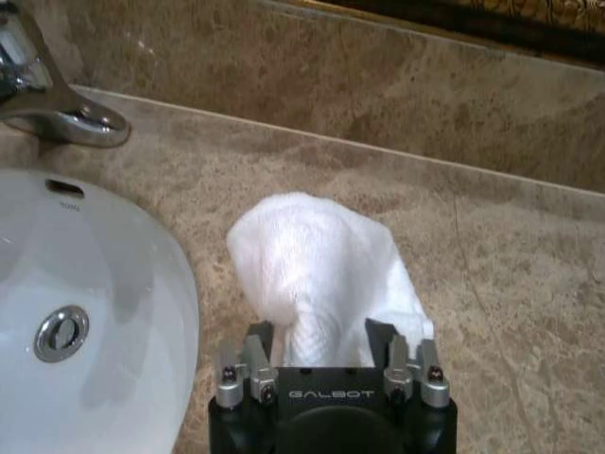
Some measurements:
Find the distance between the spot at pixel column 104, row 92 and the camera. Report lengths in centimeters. around 43.5 centimeters
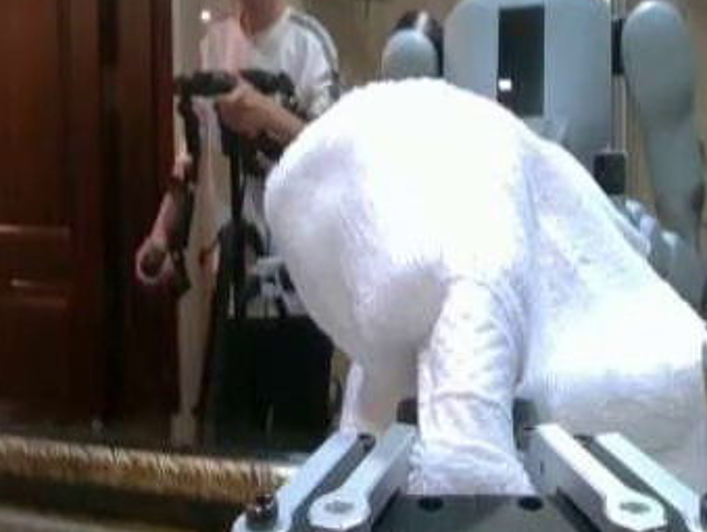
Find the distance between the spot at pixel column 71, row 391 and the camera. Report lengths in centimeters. around 227.9 centimeters
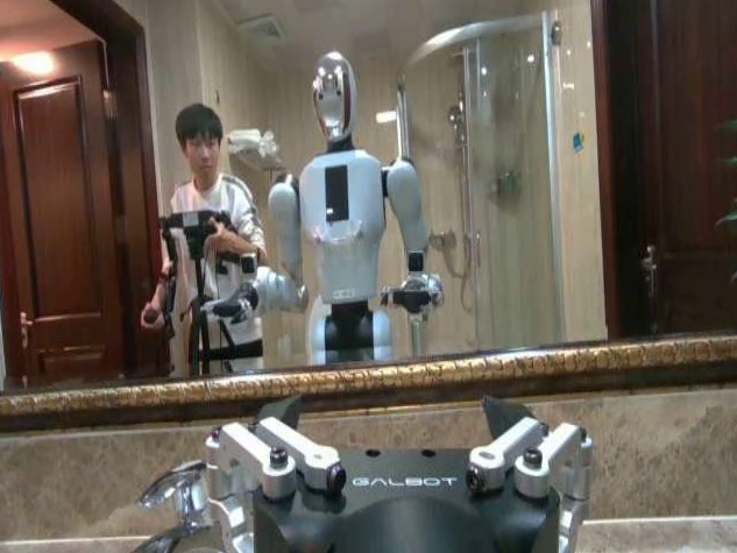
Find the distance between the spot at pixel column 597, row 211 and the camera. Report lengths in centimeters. around 169.0 centimeters
